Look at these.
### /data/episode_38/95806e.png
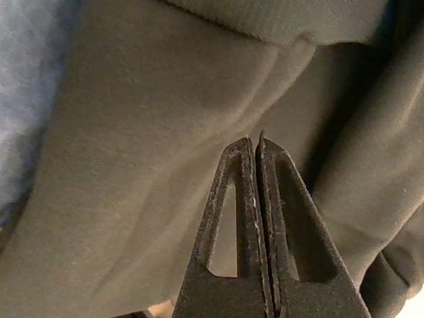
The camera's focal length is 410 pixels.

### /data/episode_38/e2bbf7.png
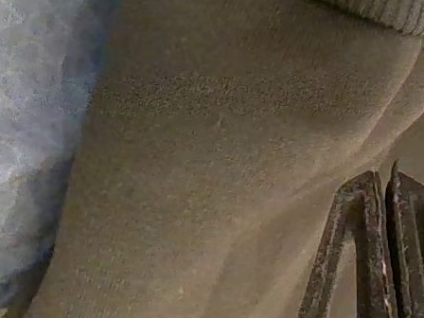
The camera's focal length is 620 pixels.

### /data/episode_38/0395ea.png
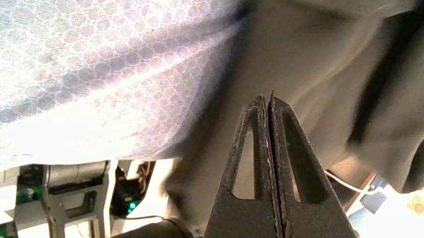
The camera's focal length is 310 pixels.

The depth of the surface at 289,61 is 18.4 centimeters.
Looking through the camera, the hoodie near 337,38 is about 17.6 centimeters away.
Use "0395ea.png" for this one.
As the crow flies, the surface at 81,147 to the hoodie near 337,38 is 17.3 centimeters.
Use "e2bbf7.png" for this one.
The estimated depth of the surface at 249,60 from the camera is 13.9 centimeters.
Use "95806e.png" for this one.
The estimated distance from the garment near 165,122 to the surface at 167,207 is 5.1 centimeters.
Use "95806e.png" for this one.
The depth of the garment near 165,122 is 14.7 centimeters.
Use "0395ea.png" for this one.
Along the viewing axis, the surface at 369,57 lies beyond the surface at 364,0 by 4.5 centimeters.
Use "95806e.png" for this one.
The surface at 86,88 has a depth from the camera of 13.8 centimeters.
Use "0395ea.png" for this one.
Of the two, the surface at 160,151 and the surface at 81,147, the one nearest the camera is the surface at 81,147.
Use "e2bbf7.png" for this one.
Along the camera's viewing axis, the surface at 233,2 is 13.5 centimeters out.
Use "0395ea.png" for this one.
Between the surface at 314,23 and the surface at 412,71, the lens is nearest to the surface at 314,23.
